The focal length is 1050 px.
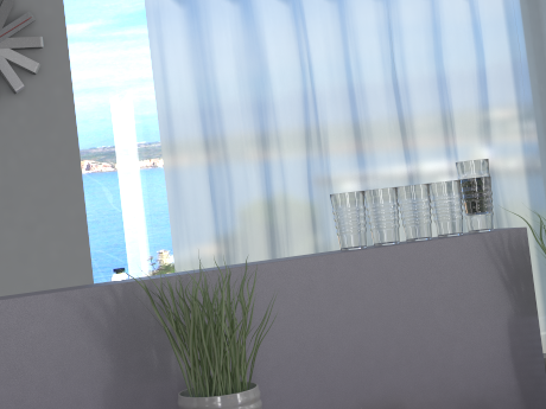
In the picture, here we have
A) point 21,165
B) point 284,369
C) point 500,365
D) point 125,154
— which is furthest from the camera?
point 125,154

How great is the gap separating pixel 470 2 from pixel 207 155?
1.84 m

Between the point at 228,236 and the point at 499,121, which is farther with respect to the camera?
the point at 499,121

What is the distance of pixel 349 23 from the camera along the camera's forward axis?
563cm

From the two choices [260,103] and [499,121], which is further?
[499,121]

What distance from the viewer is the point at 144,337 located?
1.94 meters

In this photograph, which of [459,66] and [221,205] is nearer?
[221,205]

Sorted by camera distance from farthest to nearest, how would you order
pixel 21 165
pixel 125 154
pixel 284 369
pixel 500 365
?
pixel 125 154 > pixel 21 165 > pixel 500 365 > pixel 284 369

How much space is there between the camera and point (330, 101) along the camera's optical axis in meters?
5.52

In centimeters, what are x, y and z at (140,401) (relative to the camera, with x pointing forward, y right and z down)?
(193, -24, 36)

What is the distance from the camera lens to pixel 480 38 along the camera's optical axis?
599 centimetres

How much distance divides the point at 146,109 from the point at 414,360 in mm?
3335

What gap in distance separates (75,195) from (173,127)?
639 mm

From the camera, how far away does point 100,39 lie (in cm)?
520

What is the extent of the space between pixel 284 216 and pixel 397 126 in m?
0.82

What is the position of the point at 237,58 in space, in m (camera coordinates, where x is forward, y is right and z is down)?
(5.28, -0.18, -0.74)

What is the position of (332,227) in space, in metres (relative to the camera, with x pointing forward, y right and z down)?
(5.52, 0.31, 0.12)

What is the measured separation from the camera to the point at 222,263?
518cm

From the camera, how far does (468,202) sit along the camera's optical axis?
7.61ft

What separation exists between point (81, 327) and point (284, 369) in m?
0.42

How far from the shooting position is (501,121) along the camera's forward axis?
6022 millimetres

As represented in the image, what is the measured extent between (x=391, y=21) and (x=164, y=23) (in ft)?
4.32

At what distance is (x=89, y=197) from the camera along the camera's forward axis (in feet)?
16.9
